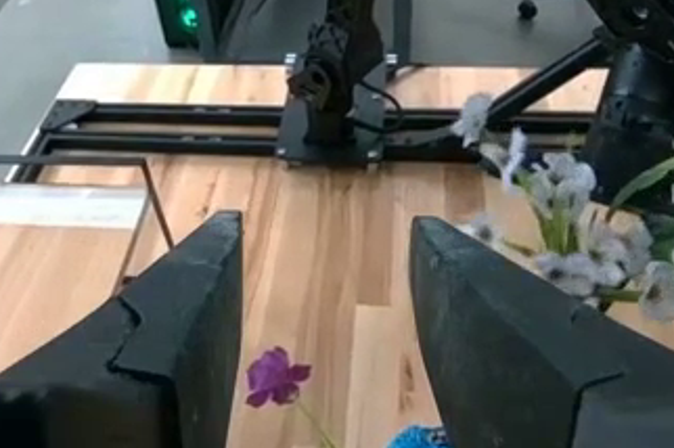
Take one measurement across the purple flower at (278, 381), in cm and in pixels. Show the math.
Real size ~ 2.8 cm
Endpoints: (278, 348), (278, 402)
Size in the image = 402 - 348 = 54 px
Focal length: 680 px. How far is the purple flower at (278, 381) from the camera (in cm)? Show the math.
Distance from the camera = focal length * real size / size in the image = 680 * 2.8 / 54 = 35.3 cm
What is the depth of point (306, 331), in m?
0.651
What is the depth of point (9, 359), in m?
0.490
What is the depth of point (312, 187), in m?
0.793
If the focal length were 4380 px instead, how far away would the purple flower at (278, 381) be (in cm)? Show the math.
Distance from the camera = focal length * real size / size in the image = 4380 * 2.8 / 54 = 227.1 cm
